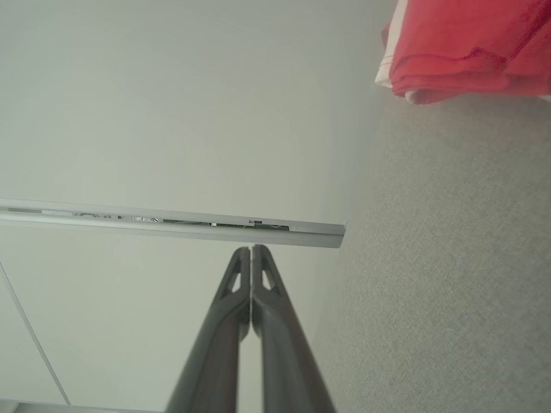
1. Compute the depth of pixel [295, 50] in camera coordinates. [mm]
I'd estimate 579 mm.
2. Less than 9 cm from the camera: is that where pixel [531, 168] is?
No
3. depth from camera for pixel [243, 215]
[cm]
Looks like 73.6 cm.
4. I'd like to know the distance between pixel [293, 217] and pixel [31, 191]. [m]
About 0.667 m, straight-line.
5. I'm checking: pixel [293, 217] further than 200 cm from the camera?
No
